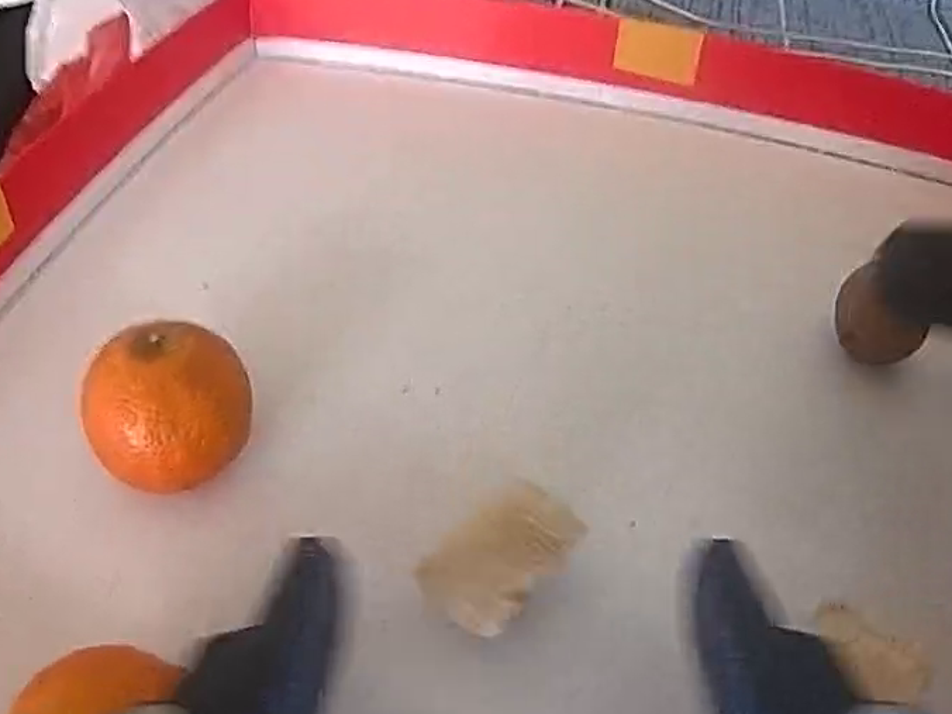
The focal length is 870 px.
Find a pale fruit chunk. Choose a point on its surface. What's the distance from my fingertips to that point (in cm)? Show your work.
Where the fingertips would meet: pixel (514, 561), depth ≈ 13.1 cm
Pale fruit chunk: pixel (502, 558), depth ≈ 12.5 cm
Ahead = object depth - fingertip depth = 12.5 - 13.1 = -0.6 cm
Right of the fingertips ≈ -0.2 cm
Down from the fingertips ≈ -0.2 cm
Straight-line distance = sqrt(ahead^2 + right^2 + down^2) = sqrt((-0.6)^2 + (-0.2)^2 + (-0.2)^2) = 0.7 cm
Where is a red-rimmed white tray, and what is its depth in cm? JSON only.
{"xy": [471, 44], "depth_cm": 25.0}
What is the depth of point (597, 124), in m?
0.240
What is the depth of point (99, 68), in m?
0.562
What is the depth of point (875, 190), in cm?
22.4
